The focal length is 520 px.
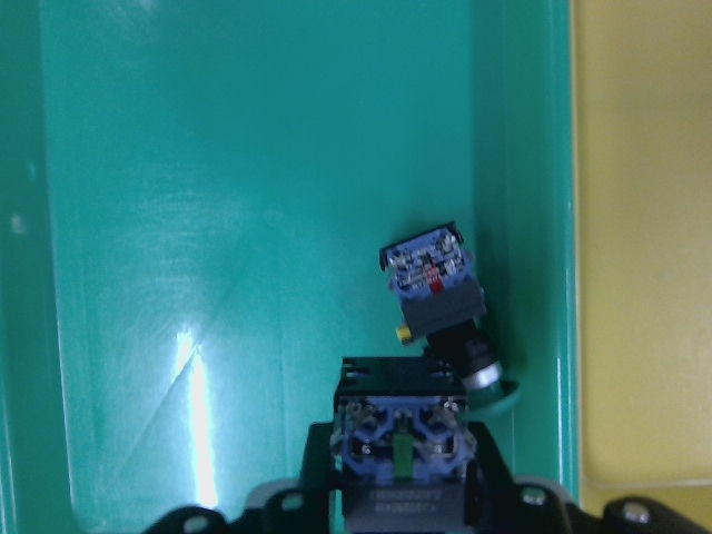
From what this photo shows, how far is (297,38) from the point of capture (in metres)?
0.229

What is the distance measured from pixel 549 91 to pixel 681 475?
0.193 m

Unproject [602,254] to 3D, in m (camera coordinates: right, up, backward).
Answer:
(0.113, 0.006, -0.239)

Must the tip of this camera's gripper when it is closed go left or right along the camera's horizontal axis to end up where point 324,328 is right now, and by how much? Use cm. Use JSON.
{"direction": "left", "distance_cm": 2.7}

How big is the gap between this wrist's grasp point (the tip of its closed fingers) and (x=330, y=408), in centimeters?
8.5

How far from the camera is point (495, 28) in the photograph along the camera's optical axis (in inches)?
8.95

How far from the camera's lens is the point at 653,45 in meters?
0.233

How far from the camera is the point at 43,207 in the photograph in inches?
9.12

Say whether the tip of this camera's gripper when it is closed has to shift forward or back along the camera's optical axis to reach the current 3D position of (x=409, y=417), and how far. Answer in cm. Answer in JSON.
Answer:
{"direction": "back", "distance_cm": 2.9}

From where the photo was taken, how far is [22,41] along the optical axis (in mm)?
227

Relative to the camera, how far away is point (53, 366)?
0.237 m

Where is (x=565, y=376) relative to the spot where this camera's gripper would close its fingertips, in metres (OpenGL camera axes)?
(0.073, 0.013, -0.051)

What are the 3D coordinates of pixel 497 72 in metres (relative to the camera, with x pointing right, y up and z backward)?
(0.062, 0.086, -0.229)

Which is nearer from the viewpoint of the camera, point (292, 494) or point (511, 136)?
point (292, 494)

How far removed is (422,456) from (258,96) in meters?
0.173

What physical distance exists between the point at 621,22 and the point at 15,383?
0.313m

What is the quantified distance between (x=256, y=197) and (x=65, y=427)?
0.460 ft

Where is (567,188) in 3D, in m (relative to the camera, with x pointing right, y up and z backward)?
(0.083, 0.031, -0.205)

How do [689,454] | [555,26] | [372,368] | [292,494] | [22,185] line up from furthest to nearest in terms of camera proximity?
1. [689,454]
2. [22,185]
3. [555,26]
4. [372,368]
5. [292,494]

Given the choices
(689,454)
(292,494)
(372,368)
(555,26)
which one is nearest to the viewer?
(292,494)

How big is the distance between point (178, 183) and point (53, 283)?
7.3 cm

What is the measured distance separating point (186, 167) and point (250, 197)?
0.032 metres

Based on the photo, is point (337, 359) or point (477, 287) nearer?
point (477, 287)

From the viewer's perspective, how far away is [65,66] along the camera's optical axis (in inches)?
9.06

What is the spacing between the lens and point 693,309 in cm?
24.2

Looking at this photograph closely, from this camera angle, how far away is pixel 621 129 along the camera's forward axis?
235 millimetres

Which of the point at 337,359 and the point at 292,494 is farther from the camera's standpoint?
the point at 337,359
